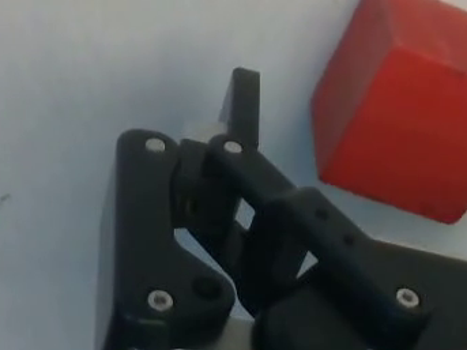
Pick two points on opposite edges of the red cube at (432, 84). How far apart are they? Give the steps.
Real size ≈ 6.7 cm
Endpoints: (383, 202), (464, 11)
Size in pixels = sqrt((464 - 383)^2 + (202 - 11)^2) = 207 px
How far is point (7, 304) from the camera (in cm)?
34.3
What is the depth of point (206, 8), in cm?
26.6
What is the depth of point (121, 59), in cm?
27.6
